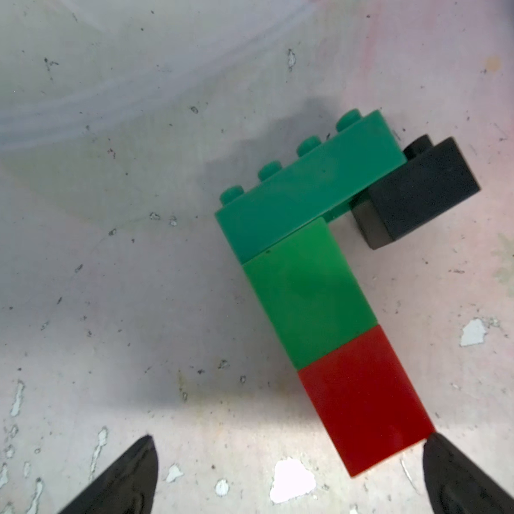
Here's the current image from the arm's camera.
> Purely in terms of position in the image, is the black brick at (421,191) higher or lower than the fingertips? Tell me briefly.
The black brick at (421,191) is higher in the image.
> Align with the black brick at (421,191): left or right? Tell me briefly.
Right, I think.
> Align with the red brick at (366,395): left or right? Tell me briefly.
Right, I think.
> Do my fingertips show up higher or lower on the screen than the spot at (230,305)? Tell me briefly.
In the image, the fingertips appear lower than the spot at (230,305).
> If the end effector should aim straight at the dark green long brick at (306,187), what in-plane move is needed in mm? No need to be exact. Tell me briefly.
5 millimeters right and 69 millimeters up.
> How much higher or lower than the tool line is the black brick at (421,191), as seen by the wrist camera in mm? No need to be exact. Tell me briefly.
68 millimeters up in the tool frame.
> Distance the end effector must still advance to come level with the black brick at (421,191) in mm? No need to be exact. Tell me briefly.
33 millimeters.
